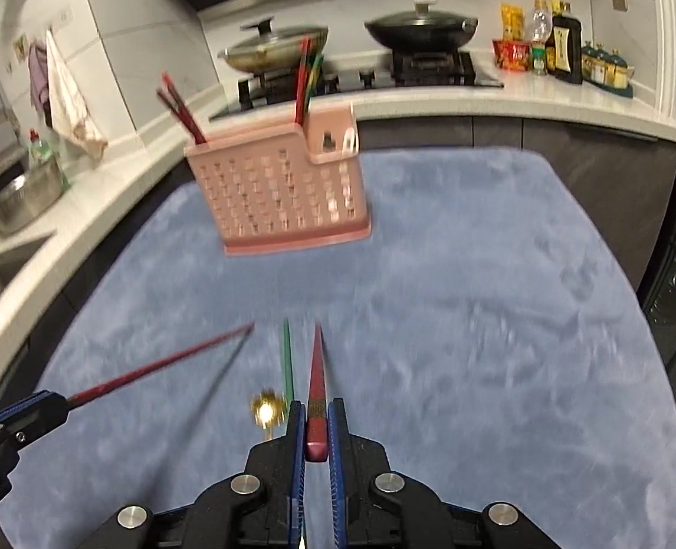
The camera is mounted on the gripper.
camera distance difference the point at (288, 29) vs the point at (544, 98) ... 22.1 cm
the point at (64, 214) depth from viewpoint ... 62.3 cm
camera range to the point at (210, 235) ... 50.3 cm
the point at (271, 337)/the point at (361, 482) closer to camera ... the point at (361, 482)
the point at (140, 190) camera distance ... 66.1 cm
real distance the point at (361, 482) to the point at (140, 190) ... 75.0 cm
